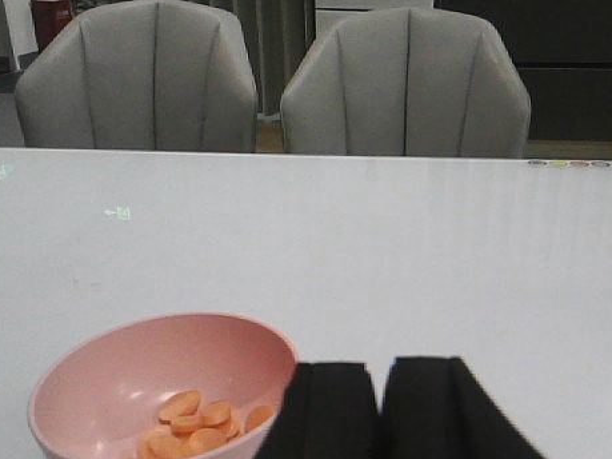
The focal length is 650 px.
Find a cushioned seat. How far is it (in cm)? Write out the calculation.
Pixel: (150, 72)
Edges: (26, 71), (253, 76)
Apparent span = √((253 − 26)² + (76 − 71)²) = 227 px
Physical span ≈ 41.5 cm
Distance from the camera = focal length × physical span ÷ apparent span = 650 × 41.5 ÷ 227 = 118.8 cm
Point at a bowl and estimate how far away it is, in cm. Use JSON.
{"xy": [91, 406], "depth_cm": 37.1}
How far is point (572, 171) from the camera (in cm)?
84.6
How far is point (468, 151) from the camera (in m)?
1.235
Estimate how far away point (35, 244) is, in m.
0.645
